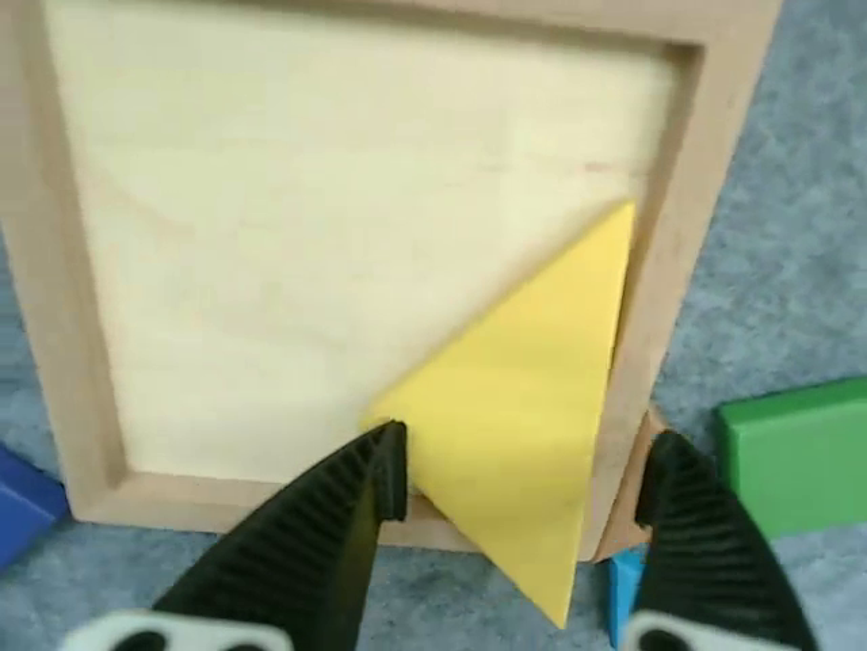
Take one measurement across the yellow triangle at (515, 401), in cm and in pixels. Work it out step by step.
Real size ≈ 4.1 cm
Edges: (400, 381), (600, 416)
Apparent size = √((600 - 400)² + (416 - 381)²) = 203 px
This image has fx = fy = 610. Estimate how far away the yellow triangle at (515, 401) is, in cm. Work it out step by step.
Distance from the camera = focal length · real size / apparent size = 610 · 4.1 / 203 = 12.3 cm
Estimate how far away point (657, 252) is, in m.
0.11
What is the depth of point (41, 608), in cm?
16.7
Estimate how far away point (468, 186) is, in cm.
11.0
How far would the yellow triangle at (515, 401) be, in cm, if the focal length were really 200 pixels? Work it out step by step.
Distance from the camera = focal length · real size / apparent size = 200 · 4.1 / 203 = 4.0 cm
